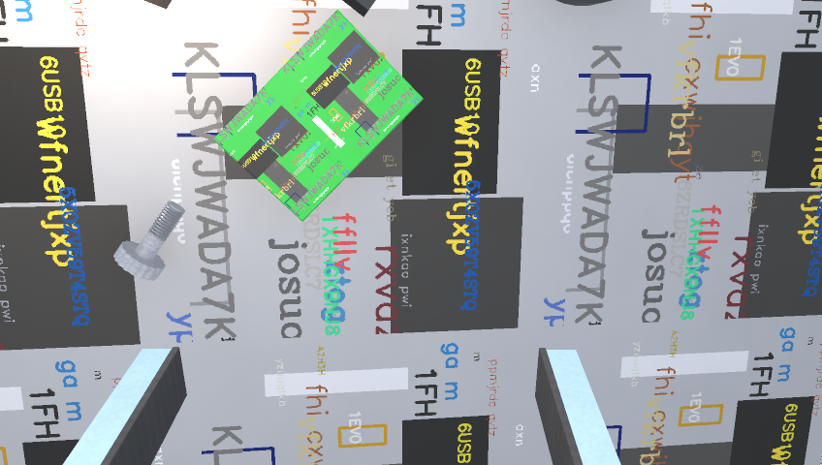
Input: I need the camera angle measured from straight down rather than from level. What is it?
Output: about 15°
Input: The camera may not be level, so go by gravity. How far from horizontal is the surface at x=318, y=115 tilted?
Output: about 0°
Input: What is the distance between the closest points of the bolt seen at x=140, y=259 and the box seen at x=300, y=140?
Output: about 1.8 inches
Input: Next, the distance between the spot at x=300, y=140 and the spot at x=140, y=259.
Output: about 4.7 inches
